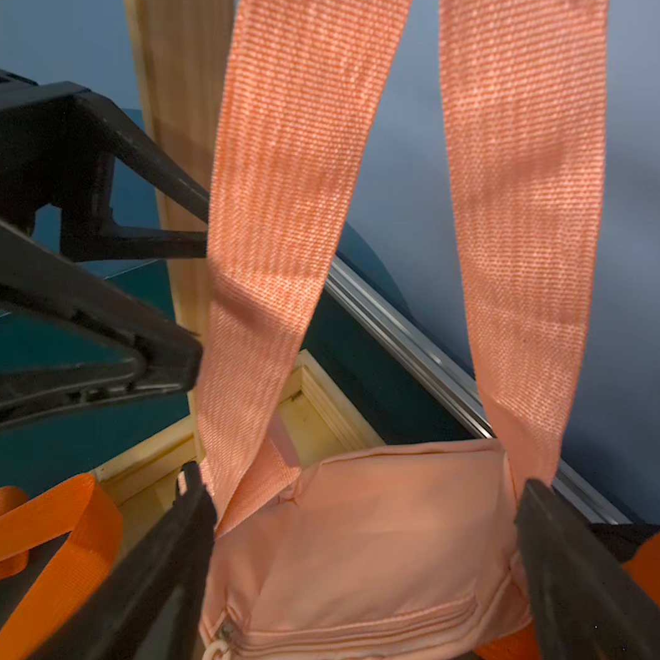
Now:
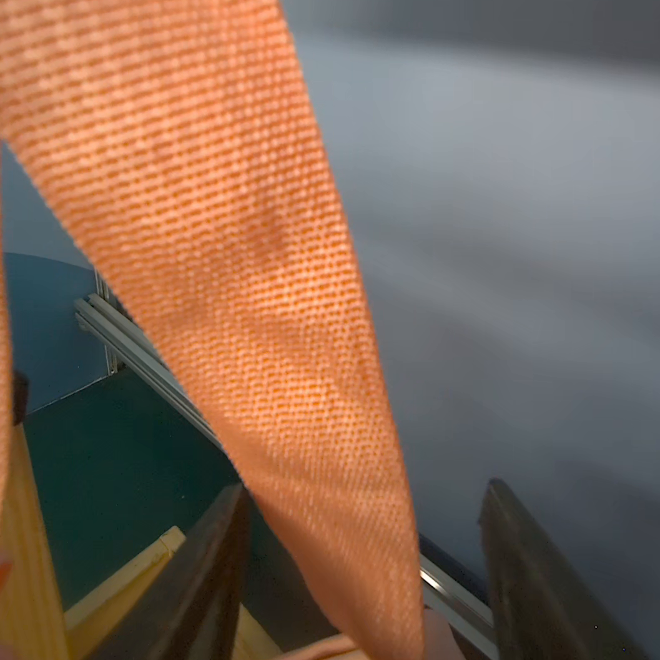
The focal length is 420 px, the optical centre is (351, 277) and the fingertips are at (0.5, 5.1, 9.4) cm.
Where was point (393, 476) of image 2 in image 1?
[581, 315]
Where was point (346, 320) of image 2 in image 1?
[584, 214]
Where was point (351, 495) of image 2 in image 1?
[545, 323]
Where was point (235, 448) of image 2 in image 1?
[473, 284]
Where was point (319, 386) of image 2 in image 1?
[548, 253]
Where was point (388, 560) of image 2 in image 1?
[556, 367]
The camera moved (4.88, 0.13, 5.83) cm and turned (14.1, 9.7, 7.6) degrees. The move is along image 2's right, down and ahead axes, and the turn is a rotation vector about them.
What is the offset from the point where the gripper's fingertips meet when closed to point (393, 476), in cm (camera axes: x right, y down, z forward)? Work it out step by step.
Same point in image 1: (581, 315)
Lens distortion: small
Without the rotation = (581, 315) rotated by (-14.1, -9.7, -7.6) degrees = (513, 391)
Disparity in x = 513 - 393 = 120 px
Pixels from centre = 513 - 351 = 162 px
Depth = (focal length × move right - pixels from centre × move ahead) / disparity = (420 × 4.88 - 162 × 5.83) / 120 = (2049.6 - 944.46) / 120 = 1105.14 / 120 = 9.2 cm
Right of the camera ≈ 0.9 cm
Down from the camera ≈ 4.1 cm
Offset = (right, down, depth) - fingertips = (0.9, 4.1, 9.2) - (0.5, 5.1, 9.4) = (0.4, -1.0, -0.2) cm
Between the fingers? yes
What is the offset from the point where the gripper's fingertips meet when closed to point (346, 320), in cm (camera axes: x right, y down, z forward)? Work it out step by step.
Same point in image 1: (584, 214)
Lens distortion: small
Without the rotation = (584, 214) rotated by (-14.1, -9.7, -7.6) degrees = (493, 295)
Disparity in x = 493 - 346 = 147 px
Pixels from centre = 493 - 351 = 142 px
Depth = (focal length × move right - pixels from centre × move ahead) / disparity = (420 × 4.88 - 142 × 5.83) / 147 = (2049.6 - 827.86) / 147 = 1221.74 / 147 = 8.3 cm
Right of the camera = (x - centre x) × depth / focal length = (346 - 351) × 8.3 / 420 = -0.1 cm
Down from the camera = (y - centre y) × depth / focal length = (320 - 277) × 8.3 / 420 = 0.8 cm
Offset = (right, down, depth) - fingertips = (-0.1, 0.8, 8.3) - (0.5, 5.1, 9.4) = (-0.6, -4.3, -1.1) cm
Between the fingers? no
